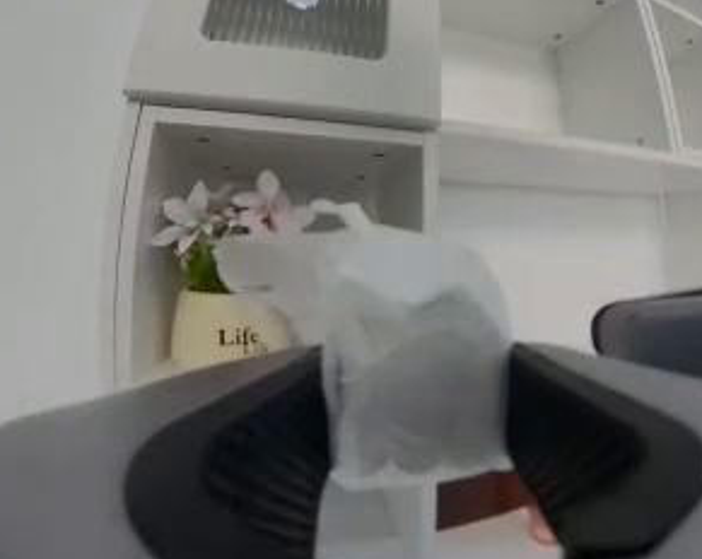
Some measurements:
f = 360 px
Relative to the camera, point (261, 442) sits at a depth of 6.9 centimetres.
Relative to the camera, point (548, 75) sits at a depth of 60.2 centimetres.
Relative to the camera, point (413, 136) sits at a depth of 32.9 centimetres.
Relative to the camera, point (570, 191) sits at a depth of 62.4 centimetres.
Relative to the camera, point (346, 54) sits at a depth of 29.8 centimetres.
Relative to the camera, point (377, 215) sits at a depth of 54.0 centimetres.
